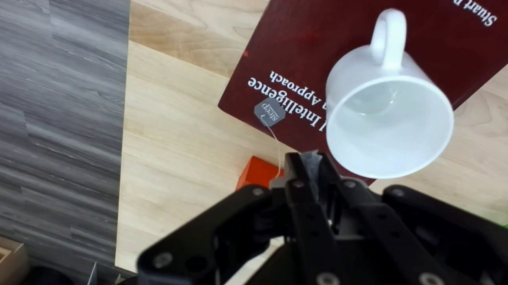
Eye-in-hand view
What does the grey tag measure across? approx. 2.6 centimetres
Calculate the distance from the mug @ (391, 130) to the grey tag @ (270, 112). approx. 11.5 centimetres
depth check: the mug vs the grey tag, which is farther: the grey tag
